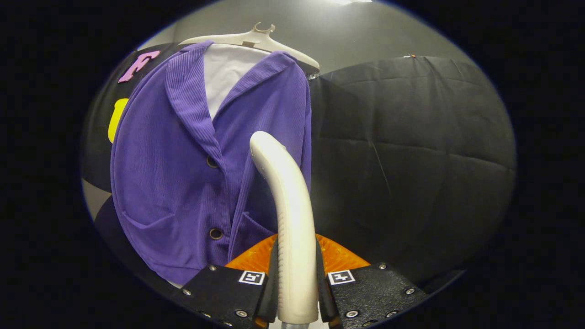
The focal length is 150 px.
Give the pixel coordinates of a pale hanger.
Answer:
(256, 39)

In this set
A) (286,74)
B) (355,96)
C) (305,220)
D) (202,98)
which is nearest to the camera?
(305,220)

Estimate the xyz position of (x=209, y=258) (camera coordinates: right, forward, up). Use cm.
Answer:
(-13.8, 16.6, -16.0)

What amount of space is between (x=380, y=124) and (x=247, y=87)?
21.17 inches

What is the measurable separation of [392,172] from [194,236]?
1.912 feet

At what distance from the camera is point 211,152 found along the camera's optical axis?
0.535ft

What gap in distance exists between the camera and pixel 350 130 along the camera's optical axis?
0.638 metres

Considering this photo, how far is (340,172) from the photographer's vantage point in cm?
64.7

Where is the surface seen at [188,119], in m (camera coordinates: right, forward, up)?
(-0.133, 0.139, 0.073)

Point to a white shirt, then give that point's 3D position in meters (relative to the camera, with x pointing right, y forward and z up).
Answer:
(226,73), at (-0.117, 0.177, 0.185)

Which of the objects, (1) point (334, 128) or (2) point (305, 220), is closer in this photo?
(2) point (305, 220)

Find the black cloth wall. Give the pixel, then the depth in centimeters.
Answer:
(411, 151), 40.1 centimeters

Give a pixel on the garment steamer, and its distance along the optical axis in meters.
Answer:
(288, 205), 0.118 meters

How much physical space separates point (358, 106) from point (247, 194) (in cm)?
67.7

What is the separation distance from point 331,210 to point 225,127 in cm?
61.1

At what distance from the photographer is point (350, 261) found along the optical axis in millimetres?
81

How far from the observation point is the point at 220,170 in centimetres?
17.9

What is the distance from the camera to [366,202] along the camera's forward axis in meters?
0.529

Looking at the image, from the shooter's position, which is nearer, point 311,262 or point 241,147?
point 311,262

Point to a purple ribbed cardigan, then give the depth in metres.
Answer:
(169, 183), 0.152 metres

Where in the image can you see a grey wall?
[356,32]

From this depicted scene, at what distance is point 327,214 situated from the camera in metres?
0.670

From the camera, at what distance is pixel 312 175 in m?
0.790
